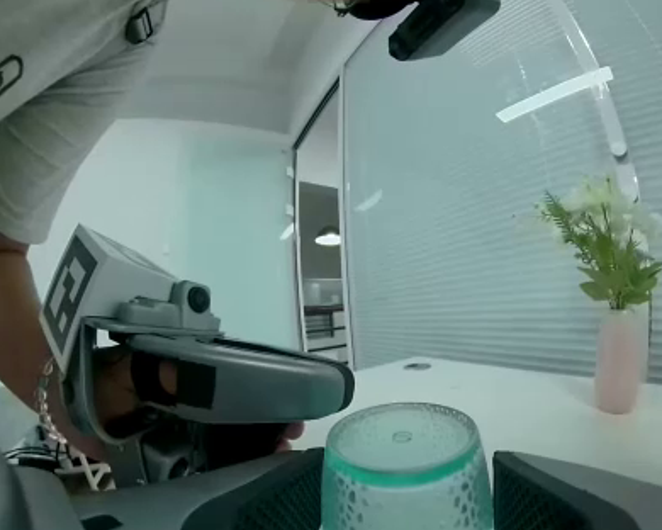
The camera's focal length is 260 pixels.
Q: What's the z-distance of point <267, 148> from the camera, in inches? Answer in JSON.
A: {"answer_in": 88.0}
Q: Estimate the camera's range to point <577, 233>. Answer in inches. Answer in JSON.
A: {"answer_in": 10.1}
Q: which one is more distant point <532, 415> or point <617, 145>
Answer in JSON.
A: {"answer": "point <617, 145>"}
Q: camera to point <277, 186> distance pls
Answer in inches. Answer in JSON.
A: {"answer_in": 87.0}
Q: What's the depth to point <289, 282>, in inches? Answer in JSON.
A: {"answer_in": 82.7}
Q: Quick one: depth of point <462, 201>, in inches? Answer in JSON.
A: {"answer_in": 26.4}
